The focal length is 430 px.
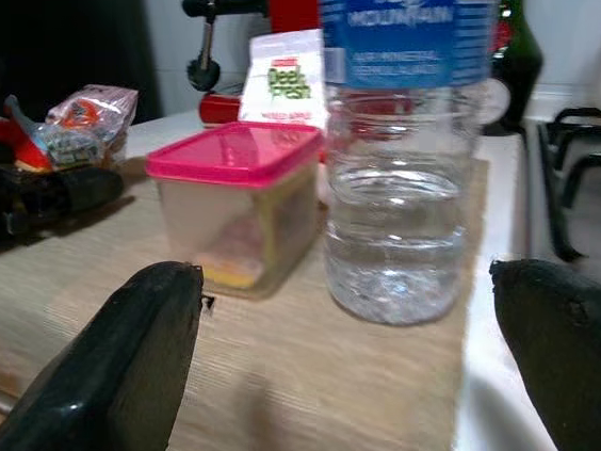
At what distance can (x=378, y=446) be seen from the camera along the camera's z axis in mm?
132

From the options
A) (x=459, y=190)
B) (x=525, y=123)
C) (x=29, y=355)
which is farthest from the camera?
(x=525, y=123)

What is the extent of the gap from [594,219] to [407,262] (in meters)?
0.172

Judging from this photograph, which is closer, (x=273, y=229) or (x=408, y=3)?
(x=408, y=3)

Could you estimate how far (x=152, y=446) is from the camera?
0.239 feet

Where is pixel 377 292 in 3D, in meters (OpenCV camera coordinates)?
(0.031, 0.027, 0.172)

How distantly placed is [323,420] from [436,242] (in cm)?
7.5

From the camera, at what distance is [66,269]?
22.7cm

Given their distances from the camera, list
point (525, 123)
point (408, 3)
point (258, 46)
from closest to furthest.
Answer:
point (408, 3), point (258, 46), point (525, 123)

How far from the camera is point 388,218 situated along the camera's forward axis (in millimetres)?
160

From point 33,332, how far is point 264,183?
0.440 feet

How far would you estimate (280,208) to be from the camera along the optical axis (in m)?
0.185

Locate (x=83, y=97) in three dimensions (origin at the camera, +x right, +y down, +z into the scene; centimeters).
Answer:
(-13.7, -8.1, 27.8)

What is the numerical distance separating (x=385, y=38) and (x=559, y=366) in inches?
3.87

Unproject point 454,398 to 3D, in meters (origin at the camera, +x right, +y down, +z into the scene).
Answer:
(0.053, 0.059, 0.145)

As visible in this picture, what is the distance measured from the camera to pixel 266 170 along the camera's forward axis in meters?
0.170

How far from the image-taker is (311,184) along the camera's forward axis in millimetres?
214

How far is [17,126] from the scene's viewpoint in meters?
0.236

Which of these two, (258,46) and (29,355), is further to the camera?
(258,46)

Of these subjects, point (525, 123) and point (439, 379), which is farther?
point (525, 123)

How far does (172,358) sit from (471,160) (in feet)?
0.402

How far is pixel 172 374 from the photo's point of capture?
0.266 feet
